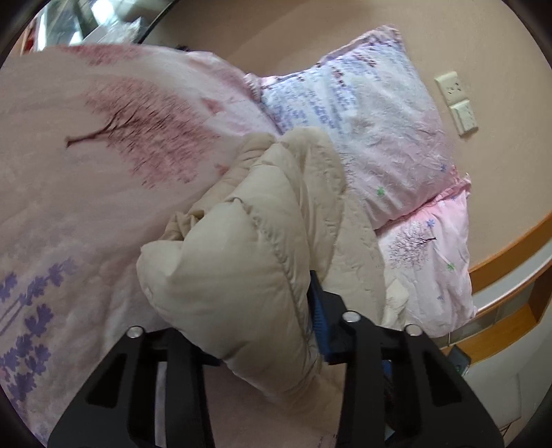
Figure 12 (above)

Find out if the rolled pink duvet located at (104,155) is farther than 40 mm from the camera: Yes.
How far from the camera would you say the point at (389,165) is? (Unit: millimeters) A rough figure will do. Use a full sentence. The distance from the camera to the point at (389,165) is 375 mm.
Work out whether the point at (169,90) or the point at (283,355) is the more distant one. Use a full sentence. Ranking the point at (169,90) and the point at (283,355) by depth, the farther comes out as the point at (169,90).
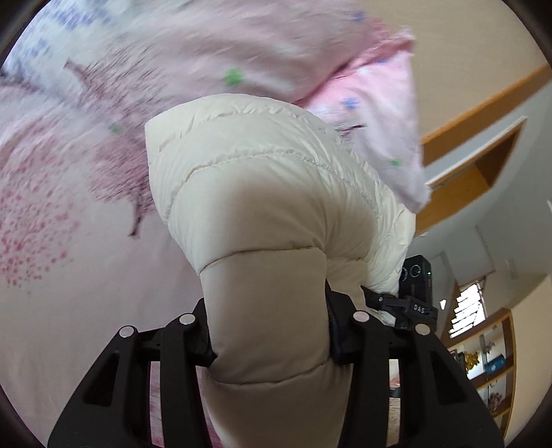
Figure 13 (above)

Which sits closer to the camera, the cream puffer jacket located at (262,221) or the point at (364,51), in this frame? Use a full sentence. Between the cream puffer jacket located at (262,221) and the point at (364,51), the lens is nearest to the cream puffer jacket located at (262,221).
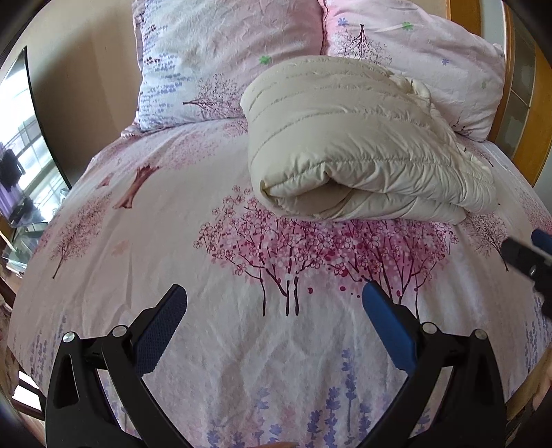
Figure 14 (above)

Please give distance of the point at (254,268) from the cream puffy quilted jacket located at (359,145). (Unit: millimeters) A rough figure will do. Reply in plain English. Straight-line distance, the point at (254,268) to the cream puffy quilted jacket located at (359,145): 114 mm.
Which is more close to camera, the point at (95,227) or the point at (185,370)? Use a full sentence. Checking the point at (95,227) against the point at (185,370), the one with less depth is the point at (185,370).
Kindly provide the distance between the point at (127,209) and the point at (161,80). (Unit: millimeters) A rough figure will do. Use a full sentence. The point at (161,80) lies at a distance from the point at (127,209) of about 291 mm.
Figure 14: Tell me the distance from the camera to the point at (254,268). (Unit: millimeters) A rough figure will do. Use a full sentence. By my estimate, the point at (254,268) is 160 mm from the camera.
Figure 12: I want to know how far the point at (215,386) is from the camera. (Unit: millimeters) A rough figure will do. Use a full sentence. From the lens, the point at (215,386) is about 93 mm away.
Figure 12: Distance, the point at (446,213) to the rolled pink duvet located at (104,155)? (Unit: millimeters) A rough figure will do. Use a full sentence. distance from the point at (446,213) to the rolled pink duvet located at (104,155) is roughly 612 mm
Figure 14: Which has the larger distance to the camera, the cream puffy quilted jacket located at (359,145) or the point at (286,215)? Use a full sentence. Given the cream puffy quilted jacket located at (359,145) and the point at (286,215), the farther one from the lens is the point at (286,215).
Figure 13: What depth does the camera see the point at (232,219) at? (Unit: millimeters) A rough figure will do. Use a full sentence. From the lens, the point at (232,219) is about 81 mm away.
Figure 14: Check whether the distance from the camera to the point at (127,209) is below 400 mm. Yes.
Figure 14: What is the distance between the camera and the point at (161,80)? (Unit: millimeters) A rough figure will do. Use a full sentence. From where the picture was taken, the point at (161,80) is about 311 mm away.
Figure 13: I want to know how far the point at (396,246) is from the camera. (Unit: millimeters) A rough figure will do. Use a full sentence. From where the picture was taken, the point at (396,246) is about 190 mm away.
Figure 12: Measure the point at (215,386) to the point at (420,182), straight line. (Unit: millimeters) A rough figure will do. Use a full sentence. The point at (215,386) and the point at (420,182) sit about 507 mm from each other.
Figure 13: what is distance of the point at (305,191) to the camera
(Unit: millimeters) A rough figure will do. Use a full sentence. By my estimate, the point at (305,191) is 97 mm from the camera.
